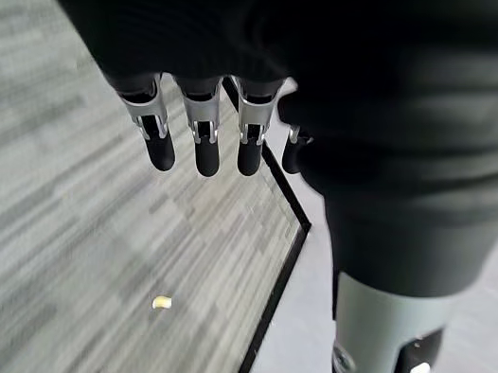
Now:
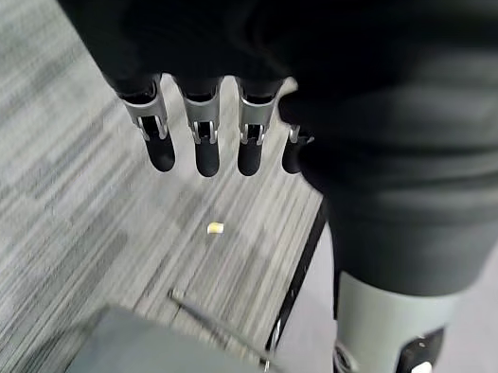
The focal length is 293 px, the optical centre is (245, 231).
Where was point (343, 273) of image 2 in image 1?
on the gripper
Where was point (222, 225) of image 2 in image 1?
[169, 299]
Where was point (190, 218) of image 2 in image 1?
[135, 290]
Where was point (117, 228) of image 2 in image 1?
[46, 299]
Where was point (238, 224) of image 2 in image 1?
[188, 299]
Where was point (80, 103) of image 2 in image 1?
[33, 168]
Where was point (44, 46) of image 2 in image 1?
[7, 112]
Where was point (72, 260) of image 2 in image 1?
out of view
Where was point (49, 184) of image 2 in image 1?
out of view
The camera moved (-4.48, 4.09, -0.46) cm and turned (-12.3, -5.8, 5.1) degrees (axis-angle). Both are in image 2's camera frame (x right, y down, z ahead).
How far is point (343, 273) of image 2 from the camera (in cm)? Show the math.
In image 1: it moves with the camera, so can't triangulate
Depth by eye ≈ 7.8 cm
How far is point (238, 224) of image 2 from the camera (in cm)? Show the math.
In image 1: (188, 299)
Lens distortion: small
Without the rotation = (188, 299) rotated by (12.3, 5.8, -5.1) degrees = (223, 238)
Parallax in x = 223 - 238 = -15 px
Pixels from centre = 223 - 245 = -22 px
Depth = (focal length × move right - pixels from centre × move ahead) / parallax = (293 × (-4.48) - (-22) × (-0.46)) / (-15) = (-1312.64 - 10.12) / (-15) = -1322.76 / (-15) = 88.2 cm
